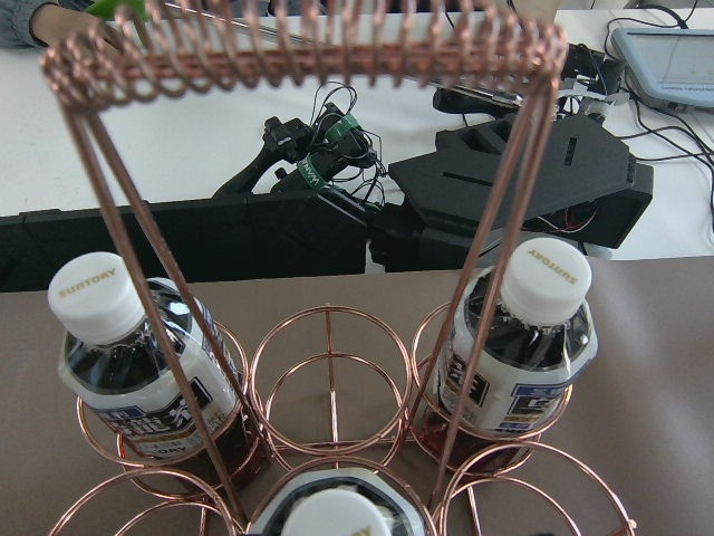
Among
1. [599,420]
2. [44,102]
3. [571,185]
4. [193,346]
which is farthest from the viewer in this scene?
[44,102]

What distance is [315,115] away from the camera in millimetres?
760

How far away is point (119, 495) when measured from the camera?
0.34 metres

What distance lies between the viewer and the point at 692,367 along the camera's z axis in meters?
0.41

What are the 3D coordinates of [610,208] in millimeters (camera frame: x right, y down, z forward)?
(268, -66, 549)

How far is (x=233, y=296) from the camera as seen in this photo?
44.3 centimetres

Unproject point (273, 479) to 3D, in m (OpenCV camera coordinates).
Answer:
(-0.056, 0.140, 0.348)

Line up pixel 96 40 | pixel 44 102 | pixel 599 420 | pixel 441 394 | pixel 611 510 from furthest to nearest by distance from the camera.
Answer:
1. pixel 44 102
2. pixel 599 420
3. pixel 611 510
4. pixel 441 394
5. pixel 96 40

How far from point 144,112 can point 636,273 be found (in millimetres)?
674

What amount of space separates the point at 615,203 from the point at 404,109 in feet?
1.15

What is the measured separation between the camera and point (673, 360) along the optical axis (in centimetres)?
41.1

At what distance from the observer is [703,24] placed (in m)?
0.94

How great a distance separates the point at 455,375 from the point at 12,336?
36.6 cm

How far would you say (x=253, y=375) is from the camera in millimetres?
271

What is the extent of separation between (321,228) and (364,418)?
0.595 feet

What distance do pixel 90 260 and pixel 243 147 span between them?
551 mm

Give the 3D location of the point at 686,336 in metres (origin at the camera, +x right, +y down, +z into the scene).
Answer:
(0.270, 0.054, 0.425)

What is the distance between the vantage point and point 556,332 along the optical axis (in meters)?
0.20

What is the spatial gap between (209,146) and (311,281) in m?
0.35

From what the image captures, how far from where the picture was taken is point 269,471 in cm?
35.0

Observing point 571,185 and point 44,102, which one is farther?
point 44,102

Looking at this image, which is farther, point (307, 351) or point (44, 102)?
point (44, 102)
